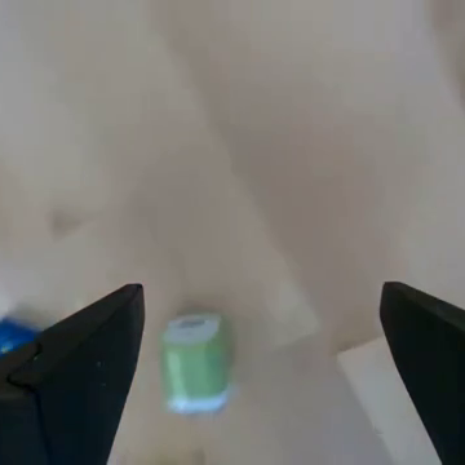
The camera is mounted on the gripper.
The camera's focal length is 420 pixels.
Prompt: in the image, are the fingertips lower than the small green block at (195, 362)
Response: No.

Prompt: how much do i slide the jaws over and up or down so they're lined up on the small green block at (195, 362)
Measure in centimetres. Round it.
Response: The offset is 3 centimetres left and 6 centimetres down.

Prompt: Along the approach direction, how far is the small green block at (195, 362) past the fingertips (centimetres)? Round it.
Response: About 6 centimetres, forward only.

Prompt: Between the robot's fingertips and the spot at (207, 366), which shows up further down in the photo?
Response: In the photo, the spot at (207, 366) appears further down.

